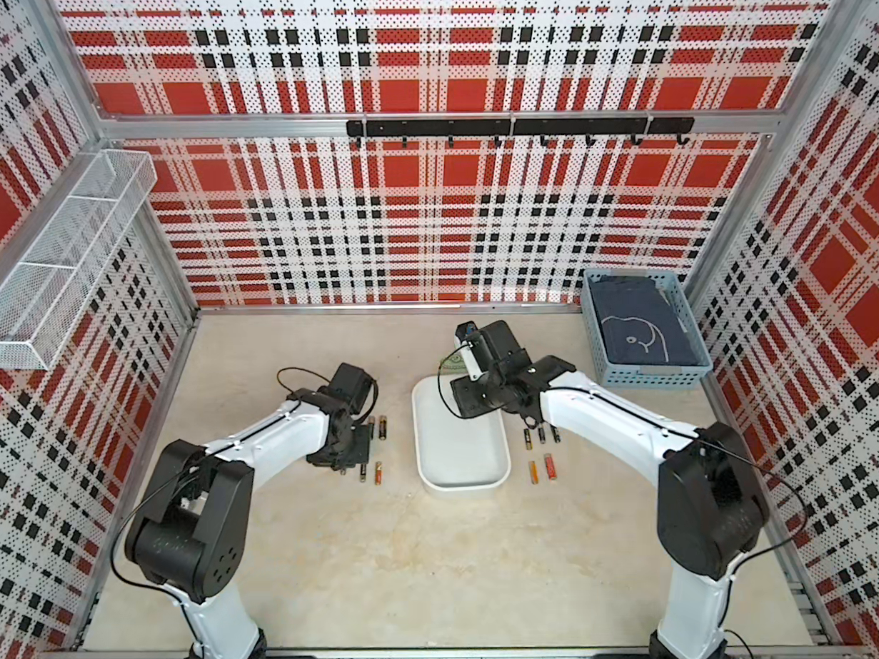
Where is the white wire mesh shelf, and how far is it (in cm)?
(23, 323), 69.7 cm
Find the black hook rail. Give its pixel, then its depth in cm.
(588, 127), 90.3 cm
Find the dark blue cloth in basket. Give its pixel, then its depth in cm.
(639, 321), 109.6 cm
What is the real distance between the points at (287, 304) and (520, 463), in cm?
67.9
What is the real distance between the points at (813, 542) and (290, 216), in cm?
113.9
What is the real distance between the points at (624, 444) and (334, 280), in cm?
85.4
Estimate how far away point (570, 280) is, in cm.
125.2
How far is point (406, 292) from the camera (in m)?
1.278
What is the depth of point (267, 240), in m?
1.151
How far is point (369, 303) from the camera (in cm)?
129.6
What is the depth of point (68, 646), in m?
0.827
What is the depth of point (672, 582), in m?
0.594
